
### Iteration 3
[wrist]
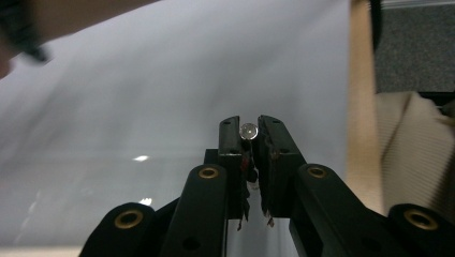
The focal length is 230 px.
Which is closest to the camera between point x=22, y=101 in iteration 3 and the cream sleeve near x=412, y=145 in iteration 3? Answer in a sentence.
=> It looks like the cream sleeve near x=412, y=145 in iteration 3 is nearer.
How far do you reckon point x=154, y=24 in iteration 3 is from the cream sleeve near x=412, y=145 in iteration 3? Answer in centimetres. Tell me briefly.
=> 29.0 cm or so.

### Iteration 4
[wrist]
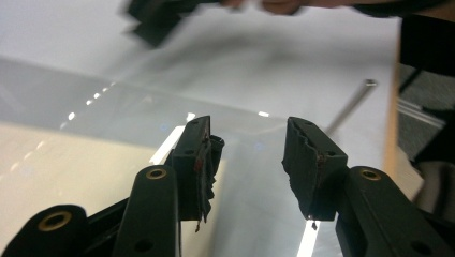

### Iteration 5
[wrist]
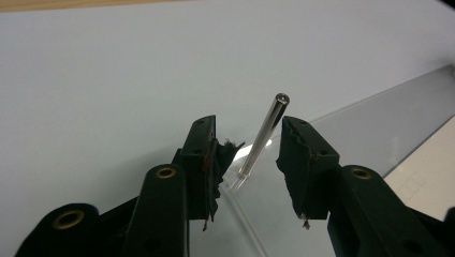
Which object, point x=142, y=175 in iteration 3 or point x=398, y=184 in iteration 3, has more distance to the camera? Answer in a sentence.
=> It would be point x=398, y=184 in iteration 3.
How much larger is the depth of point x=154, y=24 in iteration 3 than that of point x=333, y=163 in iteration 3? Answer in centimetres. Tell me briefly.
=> 12.3 cm, approximately.
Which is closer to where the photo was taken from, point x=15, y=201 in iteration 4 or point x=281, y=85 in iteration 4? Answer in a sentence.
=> That's point x=15, y=201 in iteration 4.
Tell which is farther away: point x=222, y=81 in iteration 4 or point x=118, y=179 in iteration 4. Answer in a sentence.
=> Point x=222, y=81 in iteration 4 sits farther back.
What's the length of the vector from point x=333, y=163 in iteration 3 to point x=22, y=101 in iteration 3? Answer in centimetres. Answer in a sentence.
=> I get 33.0 cm.
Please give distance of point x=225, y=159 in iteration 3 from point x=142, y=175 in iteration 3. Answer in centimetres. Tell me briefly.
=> Approximately 11.4 cm.
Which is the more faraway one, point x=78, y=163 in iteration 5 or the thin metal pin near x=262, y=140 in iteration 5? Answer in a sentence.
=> The farther one is point x=78, y=163 in iteration 5.
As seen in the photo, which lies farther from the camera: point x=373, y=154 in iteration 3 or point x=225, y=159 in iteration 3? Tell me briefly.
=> point x=373, y=154 in iteration 3
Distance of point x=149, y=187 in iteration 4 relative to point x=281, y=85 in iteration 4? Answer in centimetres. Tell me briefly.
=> Just about 19.5 cm.
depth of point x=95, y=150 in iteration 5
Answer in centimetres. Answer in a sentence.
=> I'd estimate 13.8 cm.
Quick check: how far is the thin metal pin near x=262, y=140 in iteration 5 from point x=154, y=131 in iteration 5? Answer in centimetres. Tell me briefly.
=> Somewhere around 7.9 cm.
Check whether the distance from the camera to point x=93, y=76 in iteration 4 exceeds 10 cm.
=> Yes
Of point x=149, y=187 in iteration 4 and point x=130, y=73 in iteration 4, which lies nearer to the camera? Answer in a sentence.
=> Pretty sure it's point x=149, y=187 in iteration 4.
